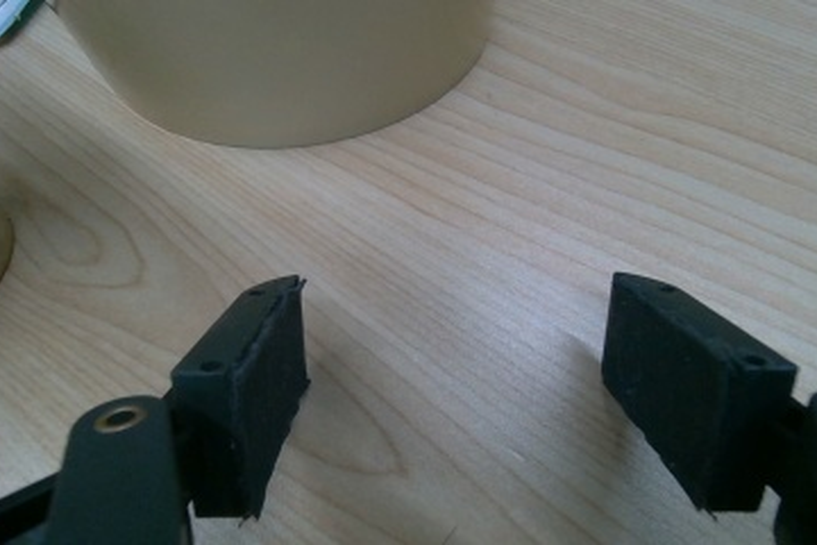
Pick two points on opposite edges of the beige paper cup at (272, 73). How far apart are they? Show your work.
Real span ≈ 10.1 cm
Edge pixels: (103, 73), (464, 73)
Apparent span = 464 - 103 = 361 px
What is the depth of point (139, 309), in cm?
11.4
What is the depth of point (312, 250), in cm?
12.2
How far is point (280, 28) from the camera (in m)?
0.107
